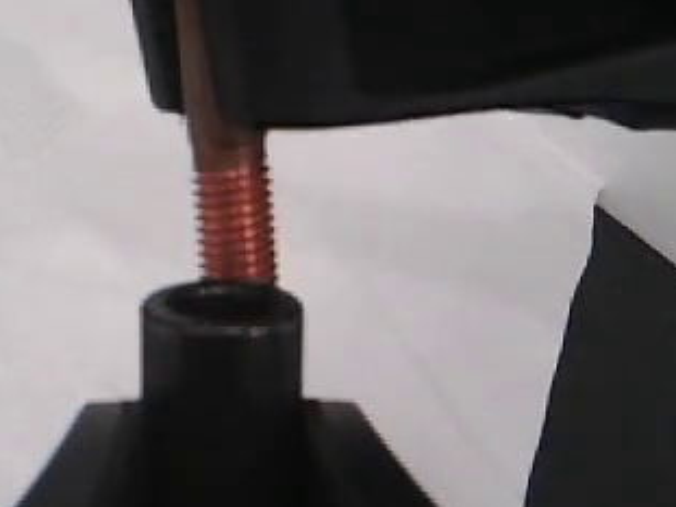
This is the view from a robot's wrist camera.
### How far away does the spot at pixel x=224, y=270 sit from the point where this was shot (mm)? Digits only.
115

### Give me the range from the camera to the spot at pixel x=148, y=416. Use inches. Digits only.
4.3

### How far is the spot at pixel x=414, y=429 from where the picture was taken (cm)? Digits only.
52.5

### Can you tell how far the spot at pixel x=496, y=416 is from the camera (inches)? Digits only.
22.2

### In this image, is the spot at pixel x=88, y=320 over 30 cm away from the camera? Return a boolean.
true

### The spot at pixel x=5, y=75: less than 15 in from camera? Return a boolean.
false

